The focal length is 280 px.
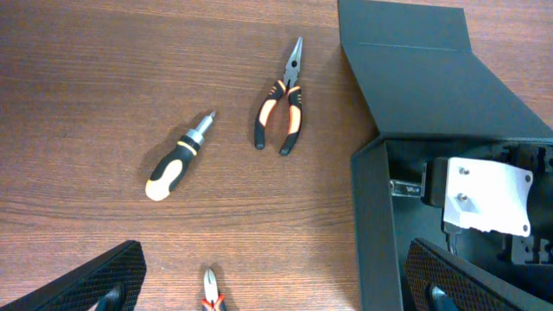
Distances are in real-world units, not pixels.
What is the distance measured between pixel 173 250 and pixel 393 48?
1.271 feet

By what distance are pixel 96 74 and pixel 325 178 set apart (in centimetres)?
30.6

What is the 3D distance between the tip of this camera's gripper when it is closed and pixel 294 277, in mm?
236

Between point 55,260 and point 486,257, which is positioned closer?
point 55,260

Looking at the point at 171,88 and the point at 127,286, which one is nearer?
the point at 127,286

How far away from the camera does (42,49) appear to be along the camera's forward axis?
339mm

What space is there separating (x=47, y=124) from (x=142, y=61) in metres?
0.129

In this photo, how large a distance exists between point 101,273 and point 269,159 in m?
0.269

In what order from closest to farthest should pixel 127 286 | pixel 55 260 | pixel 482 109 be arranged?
pixel 127 286
pixel 55 260
pixel 482 109

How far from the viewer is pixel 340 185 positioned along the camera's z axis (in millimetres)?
340

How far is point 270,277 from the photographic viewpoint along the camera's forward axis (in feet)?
1.002

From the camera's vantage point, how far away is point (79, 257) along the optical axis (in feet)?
0.944

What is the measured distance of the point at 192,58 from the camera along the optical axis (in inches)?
14.17

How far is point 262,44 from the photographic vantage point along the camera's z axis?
37.7cm

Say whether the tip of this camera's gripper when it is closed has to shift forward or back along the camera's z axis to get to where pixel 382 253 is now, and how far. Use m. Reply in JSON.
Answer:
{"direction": "forward", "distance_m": 0.174}

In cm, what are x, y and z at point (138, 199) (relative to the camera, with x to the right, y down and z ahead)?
(-15.3, 4.9, 30.9)

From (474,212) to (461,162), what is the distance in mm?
39

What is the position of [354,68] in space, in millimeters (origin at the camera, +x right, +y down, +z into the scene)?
(97, -109, 350)

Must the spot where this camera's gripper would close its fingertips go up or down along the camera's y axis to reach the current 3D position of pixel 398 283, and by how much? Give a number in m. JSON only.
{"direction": "down", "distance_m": 0.077}

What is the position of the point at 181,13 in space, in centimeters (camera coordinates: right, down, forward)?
(-12.7, -19.2, 37.5)

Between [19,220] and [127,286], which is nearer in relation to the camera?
[127,286]

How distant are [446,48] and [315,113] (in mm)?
232

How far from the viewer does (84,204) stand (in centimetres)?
30.1

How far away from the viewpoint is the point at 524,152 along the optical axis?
0.767ft

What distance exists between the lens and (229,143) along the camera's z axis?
0.337 meters

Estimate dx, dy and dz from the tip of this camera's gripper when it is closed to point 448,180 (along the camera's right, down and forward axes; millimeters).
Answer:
(136, -14, 125)

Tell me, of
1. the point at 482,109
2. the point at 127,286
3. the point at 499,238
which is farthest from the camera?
the point at 499,238
